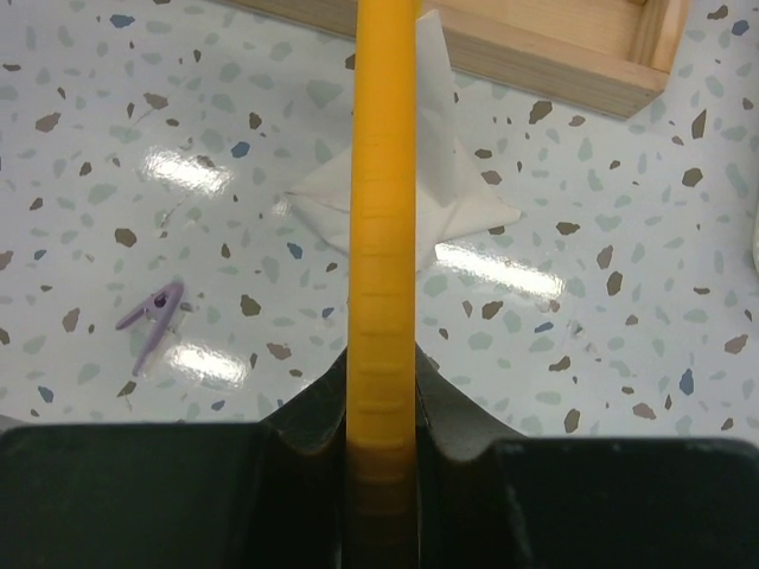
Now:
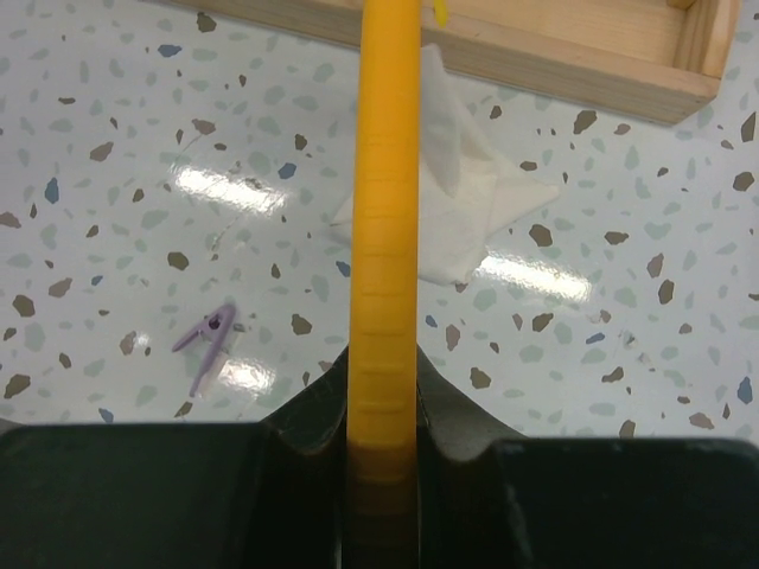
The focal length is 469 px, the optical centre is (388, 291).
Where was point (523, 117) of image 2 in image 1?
[480, 105]
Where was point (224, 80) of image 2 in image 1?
[178, 54]
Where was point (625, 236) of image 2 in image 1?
[576, 227]
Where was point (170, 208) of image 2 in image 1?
[118, 183]
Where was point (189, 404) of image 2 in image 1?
[132, 384]
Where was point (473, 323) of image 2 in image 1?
[423, 308]
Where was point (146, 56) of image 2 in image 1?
[97, 25]
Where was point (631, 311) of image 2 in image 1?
[580, 301]
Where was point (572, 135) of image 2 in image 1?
[527, 125]
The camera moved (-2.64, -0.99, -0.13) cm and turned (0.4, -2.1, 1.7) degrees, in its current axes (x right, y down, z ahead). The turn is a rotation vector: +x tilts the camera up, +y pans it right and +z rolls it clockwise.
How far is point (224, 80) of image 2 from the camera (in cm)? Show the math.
In image 1: (178, 54)
Lens distortion: small
Without the rotation = (178, 54) rotated by (-0.4, 2.1, -1.7) degrees = (192, 68)
Parallax in x = 192 - 224 = -32 px
Pixels from centre = 192 - 388 = -196 px
Depth = (focal length · move right - pixels from centre · move ahead) / parallax = (469 · (-2.64) - (-196) · (-0.13)) / (-32) = (-1238.16 - 25.48) / (-32) = -1263.64 / (-32) = 39.5 cm
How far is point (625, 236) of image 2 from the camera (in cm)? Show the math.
In image 1: (576, 227)
Lens distortion: small
Without the rotation = (576, 227) rotated by (-0.4, 2.1, -1.7) degrees = (594, 223)
Parallax in x = 594 - 625 = -31 px
Pixels from centre = 594 - 388 = 206 px
Depth = (focal length · move right - pixels from centre · move ahead) / parallax = (469 · (-2.64) - 206 · (-0.13)) / (-31) = (-1238.16 - (-26.78)) / (-31) = -1211.38 / (-31) = 39.1 cm
